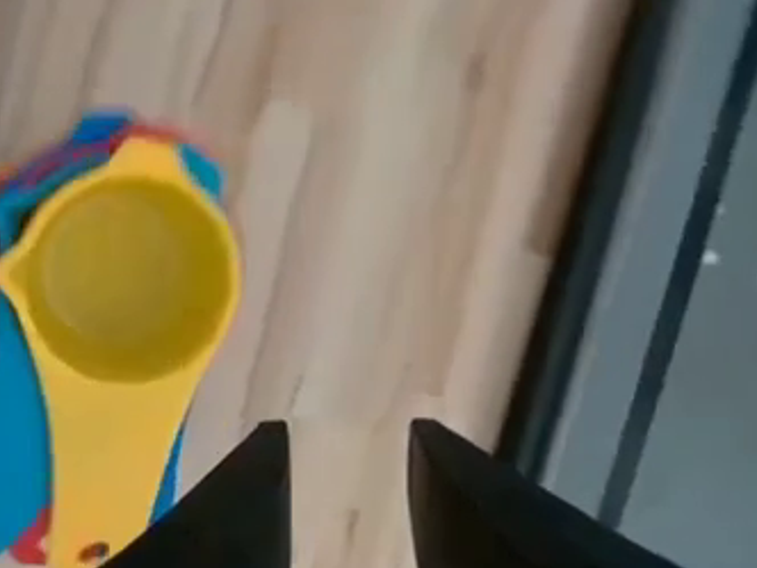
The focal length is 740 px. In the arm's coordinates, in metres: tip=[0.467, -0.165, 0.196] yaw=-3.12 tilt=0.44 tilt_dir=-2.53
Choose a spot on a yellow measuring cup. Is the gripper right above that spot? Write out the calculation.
Yellow measuring cup: pixel (117, 274)
Going straight down, the gripper lands at: (165, 336)
Offset right in the picture ≈ -0.014 m
Offset up in the picture ≈ 0.019 m
Picture right, in the arm's axes = (cos(yaw), sin(yaw)) = (cos(-3.12), sin(-3.12)) = (-1.000, -0.022)
Picture up, in the arm's axes = (-sin(yaw), cos(yaw)) = (0.022, -1.000)
Move = offset right * picture right + offset up * picture up = -0.014 * (-1.000, -0.022) + 0.019 * (0.022, -1.000) = (0.014, -0.019) m
New position = tip + move = (0.467, -0.165) + (0.014, -0.019) = (0.481, -0.184) m
Distance to move = sqrt(0.014^2 + (-0.019)^2) = 0.024 m
Lined up (within 0.02 m)? 0.024 >= 0.02, so no
